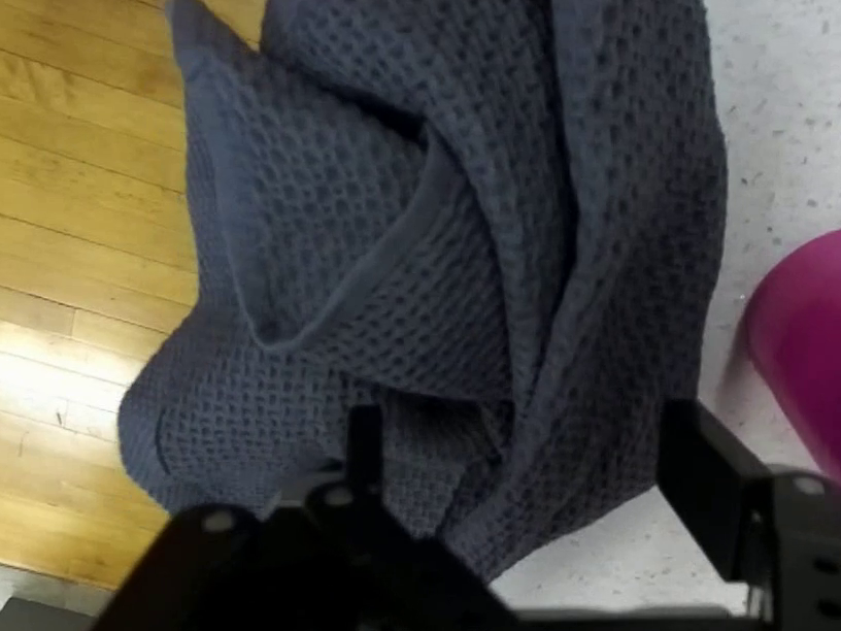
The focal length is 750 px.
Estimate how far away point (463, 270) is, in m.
0.170
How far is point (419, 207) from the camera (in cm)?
15.9
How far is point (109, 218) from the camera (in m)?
1.111
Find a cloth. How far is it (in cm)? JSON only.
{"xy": [459, 178], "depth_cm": 16.3}
